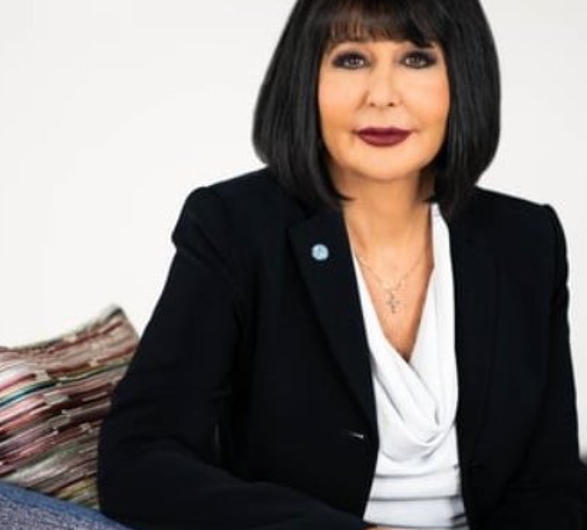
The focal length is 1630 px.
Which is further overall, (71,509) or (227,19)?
(227,19)

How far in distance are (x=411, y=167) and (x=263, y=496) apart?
1.63 ft

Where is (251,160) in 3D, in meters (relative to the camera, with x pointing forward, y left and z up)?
(4.06, 0.10, 0.26)

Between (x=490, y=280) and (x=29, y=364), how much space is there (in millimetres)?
628

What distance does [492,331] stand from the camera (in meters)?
2.14

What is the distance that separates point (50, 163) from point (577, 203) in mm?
1359

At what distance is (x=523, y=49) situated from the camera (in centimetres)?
417

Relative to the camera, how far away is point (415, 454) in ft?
6.90

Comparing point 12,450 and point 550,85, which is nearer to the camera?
point 12,450

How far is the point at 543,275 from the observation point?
87.3 inches

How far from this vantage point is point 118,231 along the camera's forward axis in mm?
4043

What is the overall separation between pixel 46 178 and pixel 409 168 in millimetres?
2046

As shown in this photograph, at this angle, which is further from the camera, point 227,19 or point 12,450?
point 227,19

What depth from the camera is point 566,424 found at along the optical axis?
220 centimetres

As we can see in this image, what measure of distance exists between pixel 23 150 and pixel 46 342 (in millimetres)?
1726

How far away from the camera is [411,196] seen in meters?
2.22

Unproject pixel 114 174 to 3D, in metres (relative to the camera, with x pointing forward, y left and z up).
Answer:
(4.02, 0.44, 0.22)

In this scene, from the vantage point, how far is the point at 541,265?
2.22 m

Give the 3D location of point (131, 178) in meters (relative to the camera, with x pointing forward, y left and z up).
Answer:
(4.03, 0.40, 0.21)

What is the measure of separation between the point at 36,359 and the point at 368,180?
516 millimetres

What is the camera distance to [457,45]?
2057mm
